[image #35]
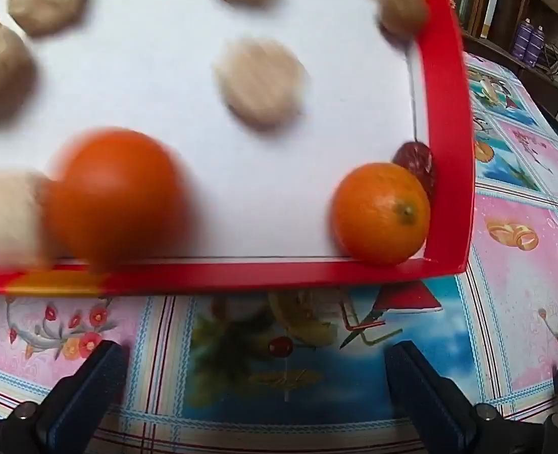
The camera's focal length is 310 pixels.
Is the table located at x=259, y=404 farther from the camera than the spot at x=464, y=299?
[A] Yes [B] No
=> B
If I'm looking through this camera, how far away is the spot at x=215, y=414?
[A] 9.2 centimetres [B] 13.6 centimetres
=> A
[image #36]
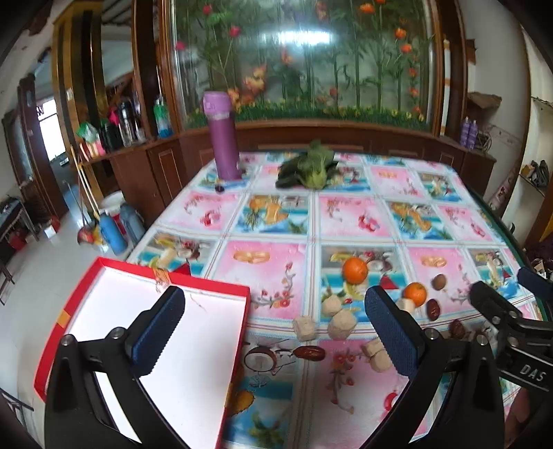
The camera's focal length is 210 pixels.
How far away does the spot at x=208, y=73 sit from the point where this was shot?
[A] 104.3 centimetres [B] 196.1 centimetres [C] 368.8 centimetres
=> A
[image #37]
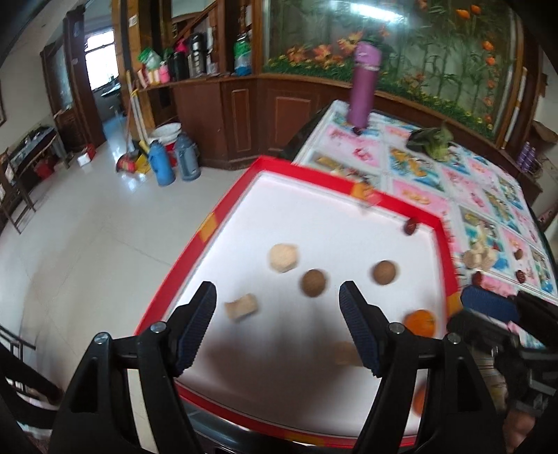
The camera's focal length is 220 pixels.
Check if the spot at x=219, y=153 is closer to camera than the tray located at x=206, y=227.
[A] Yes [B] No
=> B
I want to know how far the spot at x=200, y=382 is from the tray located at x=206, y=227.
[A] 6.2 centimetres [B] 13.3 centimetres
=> B
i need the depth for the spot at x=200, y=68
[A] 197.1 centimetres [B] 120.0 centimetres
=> B
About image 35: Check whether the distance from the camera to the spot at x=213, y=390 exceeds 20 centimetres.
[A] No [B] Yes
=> A
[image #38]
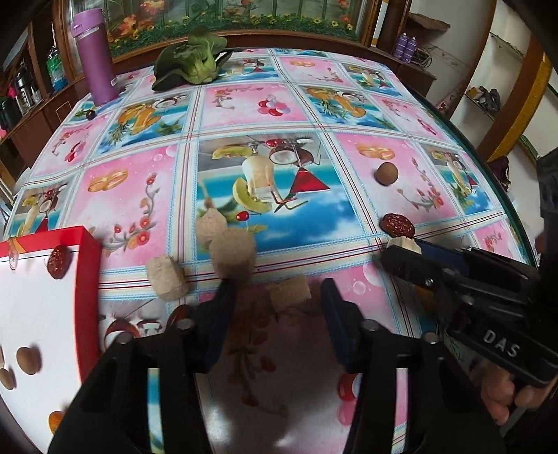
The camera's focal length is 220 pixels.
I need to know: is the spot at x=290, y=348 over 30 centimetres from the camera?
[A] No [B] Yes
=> A
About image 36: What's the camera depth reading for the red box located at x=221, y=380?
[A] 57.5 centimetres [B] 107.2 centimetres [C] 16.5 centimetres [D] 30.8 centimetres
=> C
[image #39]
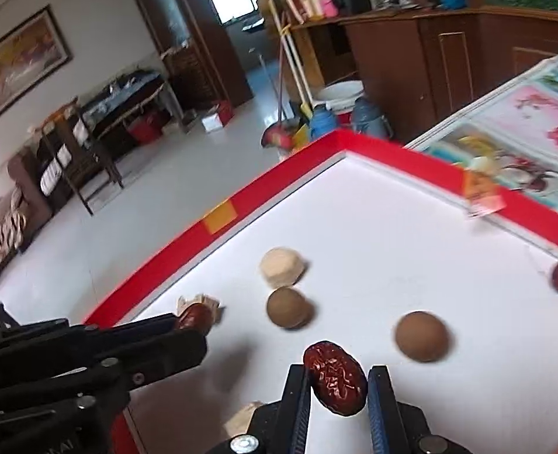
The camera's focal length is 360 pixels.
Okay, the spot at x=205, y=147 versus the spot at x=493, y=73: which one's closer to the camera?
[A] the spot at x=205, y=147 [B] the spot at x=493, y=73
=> B
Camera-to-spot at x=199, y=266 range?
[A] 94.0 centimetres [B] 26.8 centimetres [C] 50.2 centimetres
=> B
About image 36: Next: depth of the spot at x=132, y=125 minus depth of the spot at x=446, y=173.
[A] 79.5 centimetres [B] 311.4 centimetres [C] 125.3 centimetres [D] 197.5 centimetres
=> A
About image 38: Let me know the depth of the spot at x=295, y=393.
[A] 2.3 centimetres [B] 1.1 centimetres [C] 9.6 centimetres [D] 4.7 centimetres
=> C
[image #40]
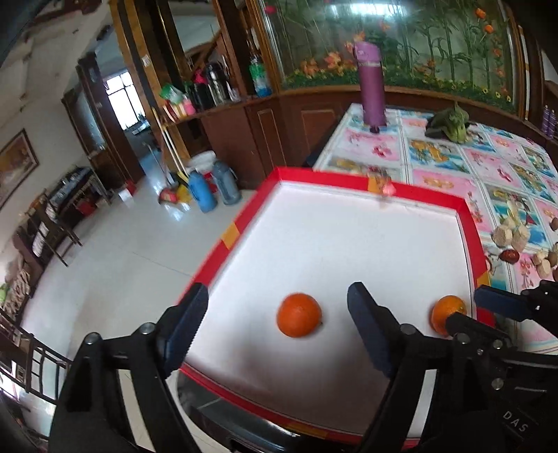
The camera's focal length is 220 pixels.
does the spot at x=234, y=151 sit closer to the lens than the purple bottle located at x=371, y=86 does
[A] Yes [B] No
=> B
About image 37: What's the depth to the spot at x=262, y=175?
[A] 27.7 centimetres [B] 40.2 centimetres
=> A
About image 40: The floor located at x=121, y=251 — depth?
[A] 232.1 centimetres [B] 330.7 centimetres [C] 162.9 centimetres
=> C
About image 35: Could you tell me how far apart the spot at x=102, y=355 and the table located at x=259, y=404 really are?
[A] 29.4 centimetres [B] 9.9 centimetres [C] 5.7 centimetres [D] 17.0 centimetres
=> C
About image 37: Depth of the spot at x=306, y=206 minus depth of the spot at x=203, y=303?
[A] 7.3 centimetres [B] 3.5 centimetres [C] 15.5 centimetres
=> C
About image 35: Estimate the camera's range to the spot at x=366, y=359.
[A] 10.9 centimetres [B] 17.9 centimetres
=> A
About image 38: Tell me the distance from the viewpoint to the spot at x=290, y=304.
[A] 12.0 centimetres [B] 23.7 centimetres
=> A
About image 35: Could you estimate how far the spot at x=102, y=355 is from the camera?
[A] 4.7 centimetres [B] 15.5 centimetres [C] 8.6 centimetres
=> C
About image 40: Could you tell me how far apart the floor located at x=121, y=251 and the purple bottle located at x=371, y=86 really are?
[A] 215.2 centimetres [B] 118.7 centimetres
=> A
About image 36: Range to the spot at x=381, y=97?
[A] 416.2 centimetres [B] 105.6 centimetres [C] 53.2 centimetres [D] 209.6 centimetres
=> B
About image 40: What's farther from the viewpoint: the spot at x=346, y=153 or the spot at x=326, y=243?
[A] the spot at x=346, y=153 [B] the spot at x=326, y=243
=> A
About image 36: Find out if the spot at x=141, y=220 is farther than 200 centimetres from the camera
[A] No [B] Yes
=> A
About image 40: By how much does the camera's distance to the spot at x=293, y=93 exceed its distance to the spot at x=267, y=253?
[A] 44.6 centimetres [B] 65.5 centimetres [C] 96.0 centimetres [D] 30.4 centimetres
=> C
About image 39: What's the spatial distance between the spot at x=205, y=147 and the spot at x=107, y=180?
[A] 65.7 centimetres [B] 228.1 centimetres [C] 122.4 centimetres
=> C
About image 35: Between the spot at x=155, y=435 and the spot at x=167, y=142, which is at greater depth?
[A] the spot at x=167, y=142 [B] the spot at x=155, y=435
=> A
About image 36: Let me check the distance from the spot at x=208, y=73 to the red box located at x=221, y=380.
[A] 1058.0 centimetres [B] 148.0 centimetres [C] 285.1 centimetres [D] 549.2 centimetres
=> B
